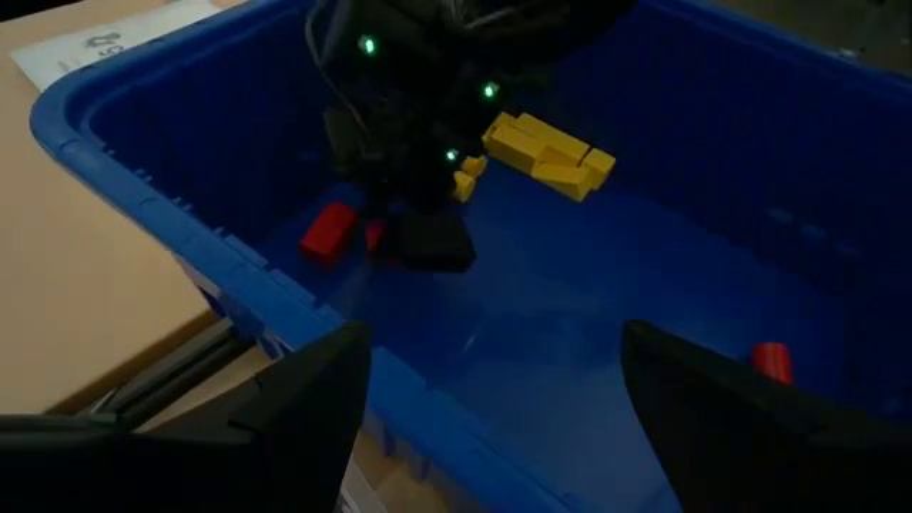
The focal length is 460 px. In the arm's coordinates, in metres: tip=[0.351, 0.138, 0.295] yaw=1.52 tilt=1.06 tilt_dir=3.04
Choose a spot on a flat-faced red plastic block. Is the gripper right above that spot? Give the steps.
Flat-faced red plastic block: pixel (324, 242)
Where the gripper would land: (470, 452)
Gap right in the image ≈ -0.119 m
Gap up in the image ≈ 0.237 m
Image right, in the arm's axes = (cos(yaw), sin(yaw)) = (cos(1.52), sin(1.52)) = (0.051, 0.999)
Image up, in the arm's axes = (-sin(yaw), cos(yaw)) = (-0.999, 0.051)
Move = gap right × image right + gap up × image up = -0.119 × (0.051, 0.999) + 0.237 × (-0.999, 0.051) = (-0.243, -0.107) m
Goal = tip + move = (0.351, 0.138) + (-0.243, -0.107) = (0.108, 0.031) m
Distance to move = √((-0.243)² + (-0.107)²) = 0.266 m
Lined up (within 0.02 m)? 0.266 ≥ 0.02, so no
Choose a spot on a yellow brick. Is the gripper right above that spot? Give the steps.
Yellow brick: pixel (565, 178)
Where the gripper would land: (470, 452)
Gap right in the image ≈ 0.125 m
Gap up in the image ≈ 0.350 m
Image right, in the arm's axes = (cos(yaw), sin(yaw)) = (cos(1.52), sin(1.52)) = (0.051, 0.999)
Image up, in the arm's axes = (-sin(yaw), cos(yaw)) = (-0.999, 0.051)
Move = gap right × image right + gap up × image up = 0.125 × (0.051, 0.999) + 0.350 × (-0.999, 0.051) = (-0.343, 0.143) m
Goal = tip + move = (0.351, 0.138) + (-0.343, 0.143) = (0.008, 0.281) m
Distance to move = √((-0.343)² + 0.143²) = 0.372 m
Lined up (within 0.02 m)? 0.372 ≥ 0.02, so no
